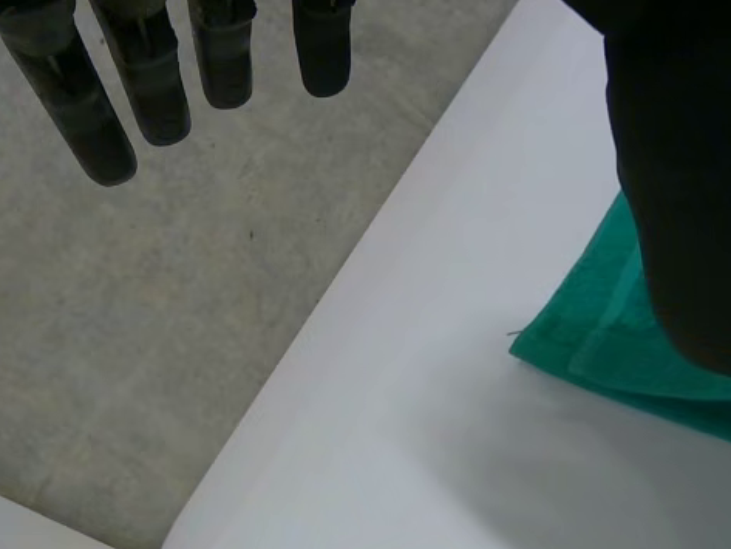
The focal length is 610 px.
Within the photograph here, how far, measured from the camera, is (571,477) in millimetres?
229

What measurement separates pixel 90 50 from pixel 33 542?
1.536ft

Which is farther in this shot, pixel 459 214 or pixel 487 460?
pixel 459 214

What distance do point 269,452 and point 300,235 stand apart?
0.787 ft

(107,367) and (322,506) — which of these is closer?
(322,506)

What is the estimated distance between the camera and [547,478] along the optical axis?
0.238 m

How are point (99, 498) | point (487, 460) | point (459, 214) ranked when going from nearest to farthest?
point (487, 460) → point (459, 214) → point (99, 498)

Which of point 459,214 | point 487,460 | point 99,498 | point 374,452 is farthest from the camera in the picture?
point 99,498

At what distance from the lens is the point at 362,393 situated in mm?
424

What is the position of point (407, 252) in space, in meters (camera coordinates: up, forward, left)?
(0.018, 0.518, -0.035)

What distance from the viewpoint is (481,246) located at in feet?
1.349

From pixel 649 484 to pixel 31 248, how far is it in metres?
0.568

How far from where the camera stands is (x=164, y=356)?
0.621m

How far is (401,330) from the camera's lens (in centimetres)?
43.4

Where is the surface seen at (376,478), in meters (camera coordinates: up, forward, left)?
(-0.115, 0.338, -0.006)

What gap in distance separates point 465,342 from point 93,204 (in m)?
0.414

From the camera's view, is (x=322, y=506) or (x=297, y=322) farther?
(x=297, y=322)

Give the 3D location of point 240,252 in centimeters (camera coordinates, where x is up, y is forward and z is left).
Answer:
(2.2, 63.3, 13.1)

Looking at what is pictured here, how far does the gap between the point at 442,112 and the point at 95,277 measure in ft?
1.335

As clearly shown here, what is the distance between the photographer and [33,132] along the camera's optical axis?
56.5 centimetres

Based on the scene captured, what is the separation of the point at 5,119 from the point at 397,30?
0.400 meters

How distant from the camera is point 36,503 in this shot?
1.961 feet

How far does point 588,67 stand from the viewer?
44.7 cm
